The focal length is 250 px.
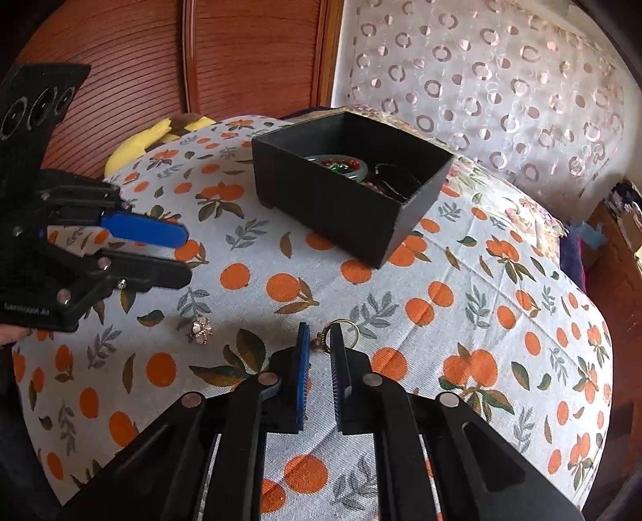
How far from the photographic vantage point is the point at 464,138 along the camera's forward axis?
1468mm

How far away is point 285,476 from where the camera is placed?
0.09m

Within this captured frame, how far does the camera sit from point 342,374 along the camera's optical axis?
0.08m

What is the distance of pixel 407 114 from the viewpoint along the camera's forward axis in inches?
64.59

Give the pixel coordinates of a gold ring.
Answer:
(341, 332)

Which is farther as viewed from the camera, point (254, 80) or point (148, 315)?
point (254, 80)

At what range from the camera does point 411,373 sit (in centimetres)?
12.3

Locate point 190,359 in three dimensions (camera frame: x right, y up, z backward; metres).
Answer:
(-0.072, -0.049, -0.117)

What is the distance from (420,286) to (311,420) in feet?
0.36

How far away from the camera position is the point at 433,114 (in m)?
1.50

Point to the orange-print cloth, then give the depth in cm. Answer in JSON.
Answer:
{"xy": [462, 288], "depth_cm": 16.2}

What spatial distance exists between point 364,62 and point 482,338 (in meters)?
2.27

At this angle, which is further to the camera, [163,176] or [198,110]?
[198,110]

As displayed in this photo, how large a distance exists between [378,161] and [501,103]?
1.85 meters

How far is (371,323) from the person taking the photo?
0.14 m

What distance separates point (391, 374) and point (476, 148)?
2042 mm

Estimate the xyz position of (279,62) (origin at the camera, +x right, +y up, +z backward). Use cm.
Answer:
(-17.9, 91.4, -78.8)

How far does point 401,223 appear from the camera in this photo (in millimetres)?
138

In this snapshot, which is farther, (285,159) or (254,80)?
(254,80)
